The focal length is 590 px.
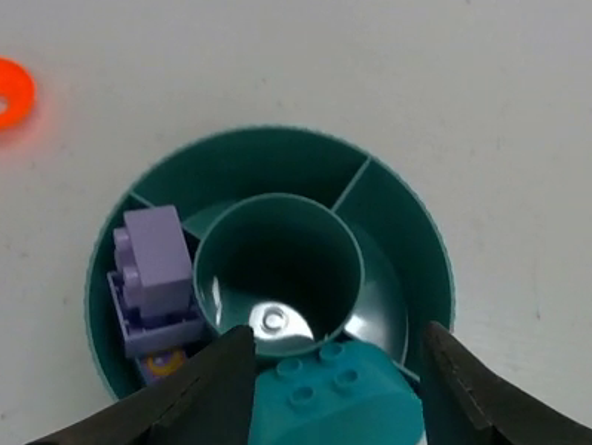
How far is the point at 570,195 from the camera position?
37.3cm

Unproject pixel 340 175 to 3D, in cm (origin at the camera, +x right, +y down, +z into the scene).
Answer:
(2.2, -2.2, 28.3)

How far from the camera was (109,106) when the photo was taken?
0.370m

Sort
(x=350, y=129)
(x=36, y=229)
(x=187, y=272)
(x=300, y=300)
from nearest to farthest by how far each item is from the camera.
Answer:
(x=187, y=272)
(x=300, y=300)
(x=36, y=229)
(x=350, y=129)

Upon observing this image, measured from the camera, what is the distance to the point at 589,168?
0.381 m

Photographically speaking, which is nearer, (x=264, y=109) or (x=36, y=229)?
(x=36, y=229)

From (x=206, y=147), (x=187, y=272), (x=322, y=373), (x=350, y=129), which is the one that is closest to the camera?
(x=322, y=373)

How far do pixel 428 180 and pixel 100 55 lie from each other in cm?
21.8

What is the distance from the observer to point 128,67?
381 millimetres

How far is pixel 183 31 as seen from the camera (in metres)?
0.394

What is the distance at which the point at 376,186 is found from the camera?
0.880ft

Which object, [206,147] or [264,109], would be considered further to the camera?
[264,109]

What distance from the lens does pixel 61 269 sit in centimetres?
33.1

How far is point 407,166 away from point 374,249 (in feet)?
0.317

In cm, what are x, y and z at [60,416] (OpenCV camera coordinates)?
(-11.9, 9.8, 30.3)

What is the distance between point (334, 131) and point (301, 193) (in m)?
0.077

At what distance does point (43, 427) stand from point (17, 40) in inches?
9.16

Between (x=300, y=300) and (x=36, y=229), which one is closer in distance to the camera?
(x=300, y=300)

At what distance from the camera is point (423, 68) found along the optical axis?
15.72 inches

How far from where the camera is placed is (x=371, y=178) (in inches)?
10.48

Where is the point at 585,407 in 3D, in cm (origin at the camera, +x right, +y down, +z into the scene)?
(16.9, 10.8, 32.1)

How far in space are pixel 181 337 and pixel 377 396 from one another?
95 mm

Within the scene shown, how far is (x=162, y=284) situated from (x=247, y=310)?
0.087m
